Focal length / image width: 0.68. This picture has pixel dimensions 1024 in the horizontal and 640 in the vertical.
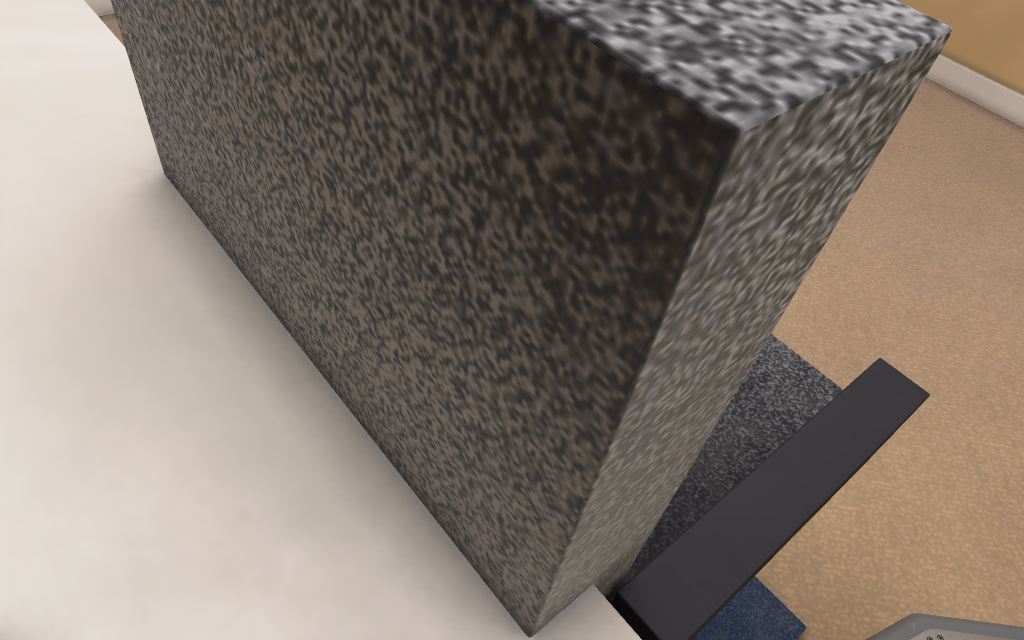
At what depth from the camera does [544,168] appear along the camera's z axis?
19.7 centimetres

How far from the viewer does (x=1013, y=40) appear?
2.345 metres

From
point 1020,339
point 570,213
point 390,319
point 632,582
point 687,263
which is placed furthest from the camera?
point 1020,339

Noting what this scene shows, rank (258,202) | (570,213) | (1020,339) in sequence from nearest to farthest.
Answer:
(570,213)
(258,202)
(1020,339)

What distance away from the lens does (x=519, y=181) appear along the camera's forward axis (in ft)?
0.686

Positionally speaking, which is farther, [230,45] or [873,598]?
[873,598]

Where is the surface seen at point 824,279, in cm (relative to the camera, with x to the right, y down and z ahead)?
(78.7, -10.2, 177.1)

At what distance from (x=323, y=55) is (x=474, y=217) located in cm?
9.8

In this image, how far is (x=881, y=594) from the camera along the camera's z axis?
123.1 cm

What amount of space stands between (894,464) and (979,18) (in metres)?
1.831

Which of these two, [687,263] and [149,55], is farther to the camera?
[149,55]

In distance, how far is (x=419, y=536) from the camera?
412mm

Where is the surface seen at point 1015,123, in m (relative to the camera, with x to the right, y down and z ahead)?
(1.737, -0.678, 2.426)

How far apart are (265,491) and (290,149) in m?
0.204

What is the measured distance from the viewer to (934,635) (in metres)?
0.925

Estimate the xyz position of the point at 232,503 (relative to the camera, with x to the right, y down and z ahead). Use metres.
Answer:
(-0.164, 0.108, 0.412)

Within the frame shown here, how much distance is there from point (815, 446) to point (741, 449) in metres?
0.175

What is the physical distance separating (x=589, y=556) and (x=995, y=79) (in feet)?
9.245

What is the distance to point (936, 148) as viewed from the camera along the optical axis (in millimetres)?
2260

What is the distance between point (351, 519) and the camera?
1.359 ft

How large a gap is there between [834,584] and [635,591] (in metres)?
0.960

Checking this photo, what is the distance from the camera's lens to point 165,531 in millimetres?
397
